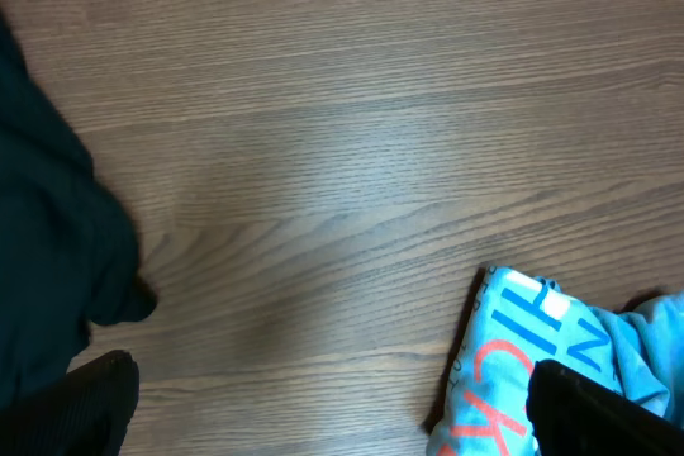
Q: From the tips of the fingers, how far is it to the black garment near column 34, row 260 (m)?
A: 0.302
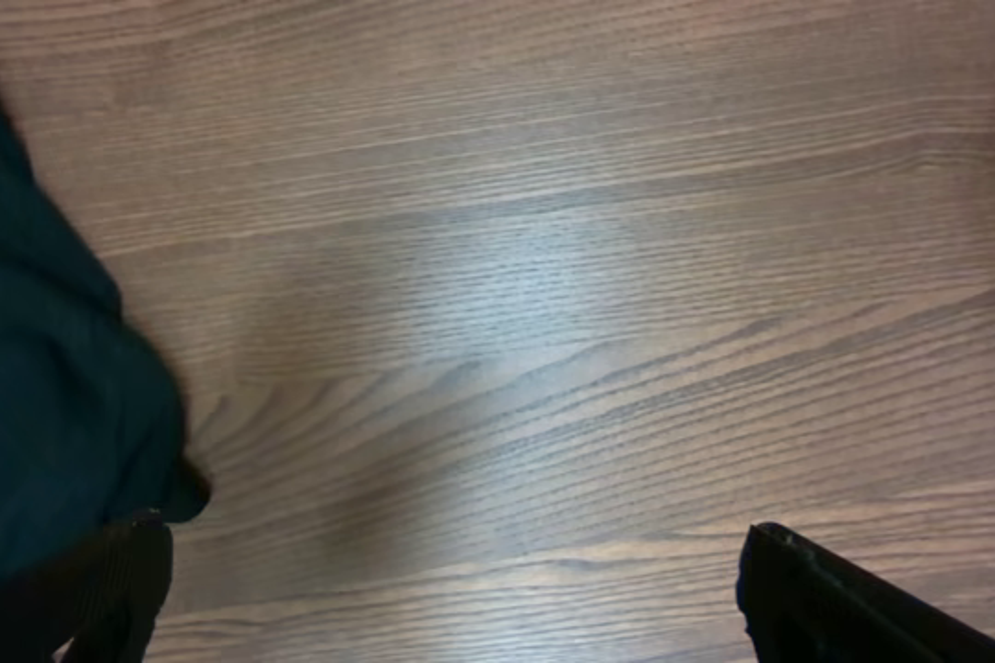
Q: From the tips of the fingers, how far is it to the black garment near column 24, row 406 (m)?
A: 0.311
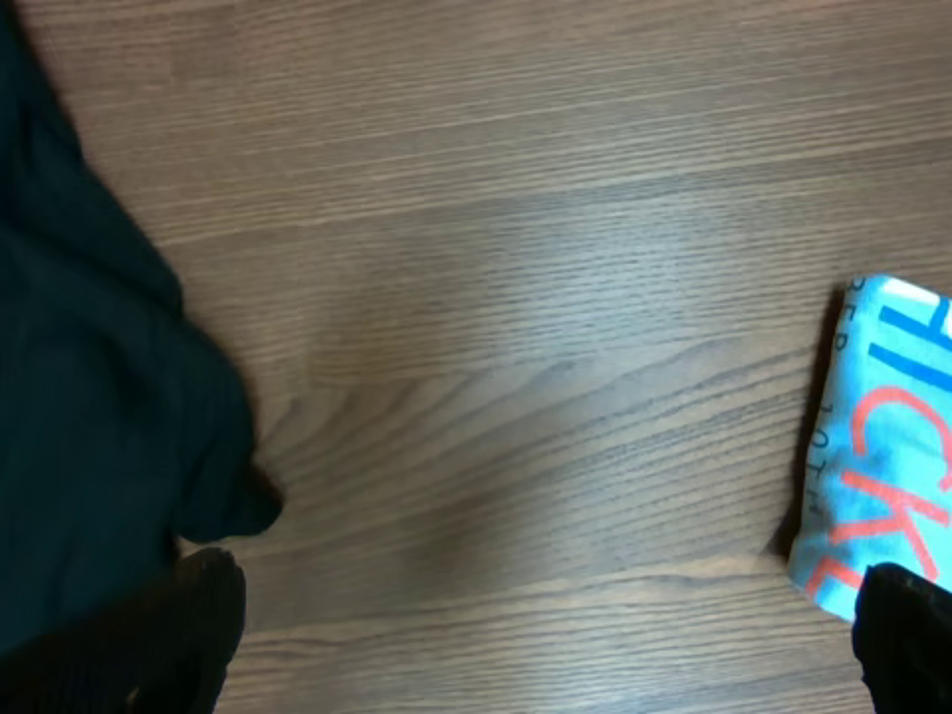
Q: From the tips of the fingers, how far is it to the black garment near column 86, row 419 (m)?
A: 0.307
